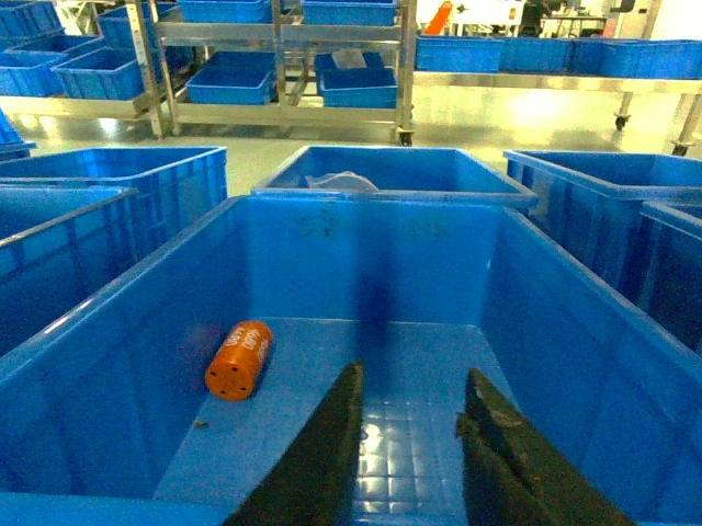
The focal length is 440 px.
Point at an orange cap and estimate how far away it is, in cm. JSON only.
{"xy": [235, 367], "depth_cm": 39.5}
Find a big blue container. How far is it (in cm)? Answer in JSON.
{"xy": [352, 269], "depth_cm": 53.0}
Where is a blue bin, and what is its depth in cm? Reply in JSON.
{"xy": [590, 194], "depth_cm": 59.9}
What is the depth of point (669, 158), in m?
0.898
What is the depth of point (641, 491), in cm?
23.2
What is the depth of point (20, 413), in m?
0.188
